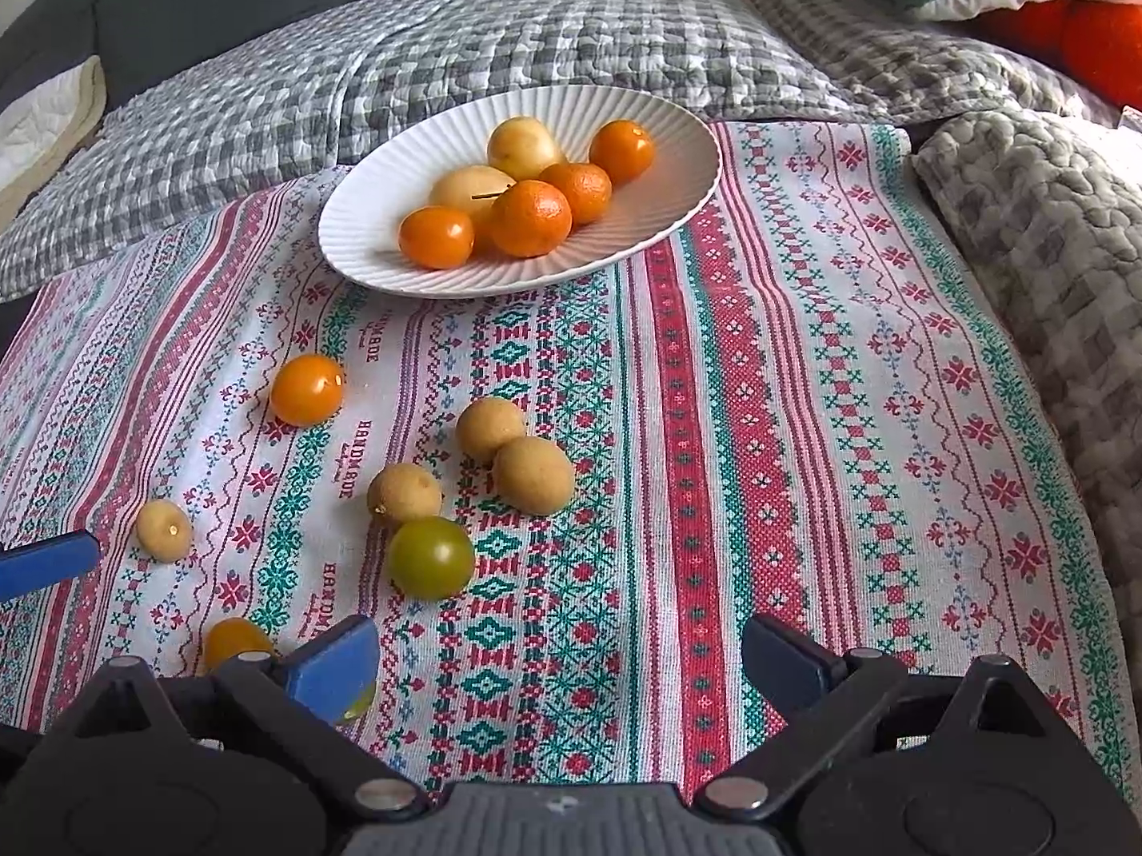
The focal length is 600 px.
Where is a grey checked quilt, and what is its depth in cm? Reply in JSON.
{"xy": [484, 26], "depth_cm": 37.9}
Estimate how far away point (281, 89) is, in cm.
37.5
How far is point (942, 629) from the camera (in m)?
0.16
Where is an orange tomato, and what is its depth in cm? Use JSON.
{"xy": [306, 390], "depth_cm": 24.1}
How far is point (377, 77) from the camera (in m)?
0.36
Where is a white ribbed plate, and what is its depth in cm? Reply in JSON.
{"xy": [373, 234], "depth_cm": 28.1}
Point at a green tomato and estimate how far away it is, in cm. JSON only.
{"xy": [430, 557], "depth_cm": 18.6}
